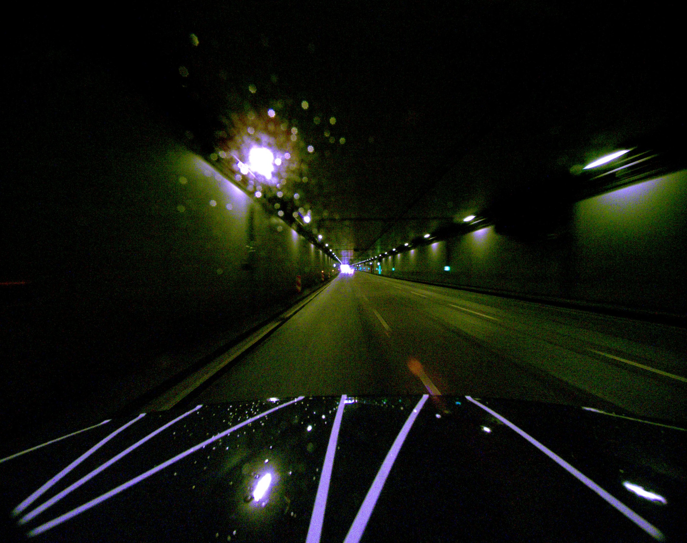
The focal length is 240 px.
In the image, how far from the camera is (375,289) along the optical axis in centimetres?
1965

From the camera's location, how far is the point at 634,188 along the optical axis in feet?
24.9

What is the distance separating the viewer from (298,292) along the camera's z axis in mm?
15576

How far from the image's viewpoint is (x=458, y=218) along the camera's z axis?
16.1 metres

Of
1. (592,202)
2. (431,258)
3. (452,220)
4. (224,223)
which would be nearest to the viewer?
(224,223)

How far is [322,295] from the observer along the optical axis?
16.4 meters

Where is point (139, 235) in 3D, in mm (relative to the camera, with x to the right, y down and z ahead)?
(-3426, -647, 4033)

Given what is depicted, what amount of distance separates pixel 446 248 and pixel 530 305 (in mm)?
12521

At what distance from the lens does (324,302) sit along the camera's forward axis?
12.8 meters

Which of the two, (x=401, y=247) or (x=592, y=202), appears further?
(x=401, y=247)

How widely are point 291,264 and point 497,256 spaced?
492 inches

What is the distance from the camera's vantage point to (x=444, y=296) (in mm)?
14219

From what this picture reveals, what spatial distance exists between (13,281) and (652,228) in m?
13.5

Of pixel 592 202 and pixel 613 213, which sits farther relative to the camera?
pixel 592 202

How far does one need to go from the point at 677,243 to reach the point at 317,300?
1331 centimetres

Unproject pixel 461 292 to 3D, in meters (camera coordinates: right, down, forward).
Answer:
(7.70, 1.22, 15.92)

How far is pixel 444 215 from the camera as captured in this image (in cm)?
1547

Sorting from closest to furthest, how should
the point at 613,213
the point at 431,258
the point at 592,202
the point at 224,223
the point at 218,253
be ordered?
the point at 218,253
the point at 224,223
the point at 613,213
the point at 592,202
the point at 431,258

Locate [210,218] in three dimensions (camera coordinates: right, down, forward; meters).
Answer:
(-3.40, -1.39, 6.09)

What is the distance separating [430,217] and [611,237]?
8.94 meters

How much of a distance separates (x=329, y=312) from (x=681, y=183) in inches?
432

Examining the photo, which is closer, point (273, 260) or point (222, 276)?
point (222, 276)

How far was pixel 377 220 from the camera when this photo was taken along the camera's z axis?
55.2 feet
